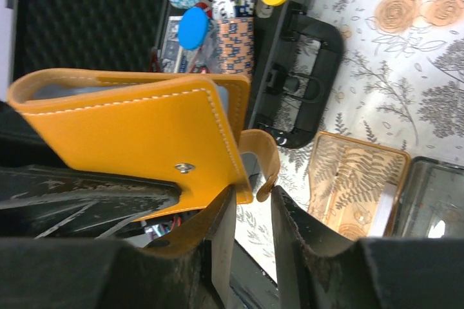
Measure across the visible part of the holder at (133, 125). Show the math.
Real span ≈ 9.6 cm
Edges: (45, 141), (276, 149)
Span in pixels = √((276 - 45)² + (149 - 141)²) = 231 px
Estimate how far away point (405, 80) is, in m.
0.266
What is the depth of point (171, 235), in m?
0.082
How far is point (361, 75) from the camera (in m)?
0.291
